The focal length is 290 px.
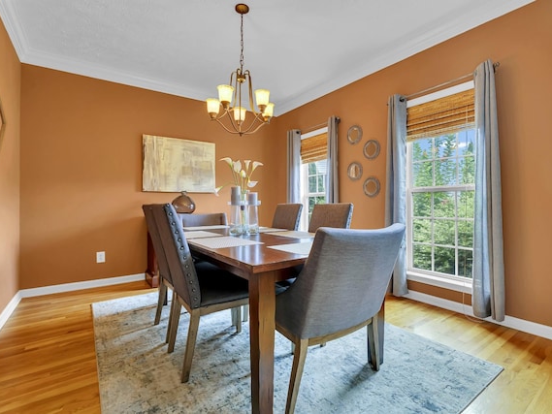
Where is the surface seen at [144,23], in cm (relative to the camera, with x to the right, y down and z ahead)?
(-113, -158, 254)

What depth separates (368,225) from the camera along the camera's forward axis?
10.7ft

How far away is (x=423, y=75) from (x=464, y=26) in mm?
453

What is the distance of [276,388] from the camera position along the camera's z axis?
150 cm

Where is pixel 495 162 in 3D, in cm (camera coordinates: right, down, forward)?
(163, -33, 211)

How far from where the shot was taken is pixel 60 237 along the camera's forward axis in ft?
10.6

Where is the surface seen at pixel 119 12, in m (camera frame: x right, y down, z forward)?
(-1.26, -1.57, 2.39)

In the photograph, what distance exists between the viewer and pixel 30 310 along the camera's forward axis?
2672 millimetres

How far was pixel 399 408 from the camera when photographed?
1.33 metres

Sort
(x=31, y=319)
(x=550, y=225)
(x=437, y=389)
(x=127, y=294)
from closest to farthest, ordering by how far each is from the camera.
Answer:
(x=437, y=389), (x=550, y=225), (x=31, y=319), (x=127, y=294)

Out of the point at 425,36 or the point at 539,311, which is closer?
the point at 539,311

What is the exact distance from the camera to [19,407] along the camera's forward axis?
4.62 ft

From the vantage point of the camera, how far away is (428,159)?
2.76 meters

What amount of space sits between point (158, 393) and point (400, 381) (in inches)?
49.2

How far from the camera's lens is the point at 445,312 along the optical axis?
8.09ft

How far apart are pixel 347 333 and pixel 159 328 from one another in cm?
154

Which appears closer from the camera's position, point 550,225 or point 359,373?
point 359,373

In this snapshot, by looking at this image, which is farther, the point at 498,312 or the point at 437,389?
the point at 498,312

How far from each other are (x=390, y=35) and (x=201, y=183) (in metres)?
2.79

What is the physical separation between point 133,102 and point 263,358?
349 cm

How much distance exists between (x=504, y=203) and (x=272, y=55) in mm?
2541

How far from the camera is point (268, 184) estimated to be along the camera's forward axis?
15.5 ft

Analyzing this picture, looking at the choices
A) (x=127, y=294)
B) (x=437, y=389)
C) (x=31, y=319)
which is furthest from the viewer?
(x=127, y=294)
